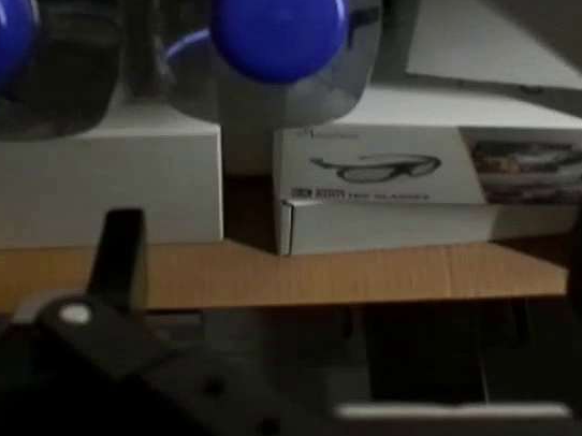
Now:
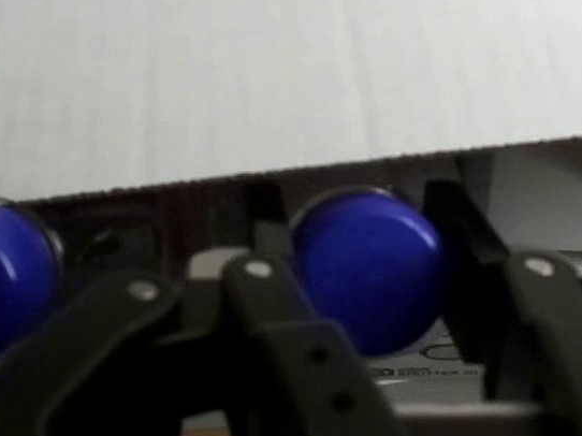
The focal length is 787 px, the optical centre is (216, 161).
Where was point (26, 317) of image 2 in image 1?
[12, 52]
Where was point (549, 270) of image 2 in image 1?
on the gripper
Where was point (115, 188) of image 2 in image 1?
out of view
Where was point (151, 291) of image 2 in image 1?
on the gripper
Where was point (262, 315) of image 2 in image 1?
on the gripper
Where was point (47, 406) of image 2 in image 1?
on the gripper
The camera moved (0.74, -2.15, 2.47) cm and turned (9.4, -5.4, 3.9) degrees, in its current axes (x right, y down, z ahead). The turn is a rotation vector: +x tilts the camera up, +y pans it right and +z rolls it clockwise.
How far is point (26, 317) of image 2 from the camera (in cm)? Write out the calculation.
Match in image 1: (12, 52)
Lens distortion: small
Without the rotation = (12, 52) rotated by (-9.4, 5.4, -3.9) degrees = (88, 194)
Shift in y = 194 − 317 = -123 px
Pixels from centre = 194 − 161 = 33 px
Depth = (focal length × move down − pixels from centre × move ahead) / shift = (787 × (-2.15) − 33 × 2.47) / (-123) = (-1692.05 − 81.51) / (-123) = -1773.56 / (-123) = 14.4 cm
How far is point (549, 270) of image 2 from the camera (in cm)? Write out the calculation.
Match in image 1: it moves with the camera, so can't triangulate
Depth by eye ≈ 12.7 cm
